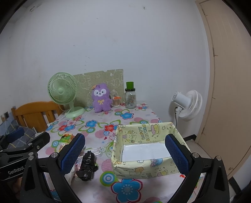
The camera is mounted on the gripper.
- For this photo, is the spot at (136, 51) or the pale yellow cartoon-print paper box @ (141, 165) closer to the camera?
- the pale yellow cartoon-print paper box @ (141, 165)
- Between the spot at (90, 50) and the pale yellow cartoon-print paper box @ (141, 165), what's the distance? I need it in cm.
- 78.0 centimeters
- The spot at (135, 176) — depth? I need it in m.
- 0.202 meters
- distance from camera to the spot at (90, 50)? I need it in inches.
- 24.6 inches
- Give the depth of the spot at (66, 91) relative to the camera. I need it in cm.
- 50.5 centimeters
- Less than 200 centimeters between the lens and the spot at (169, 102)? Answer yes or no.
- yes
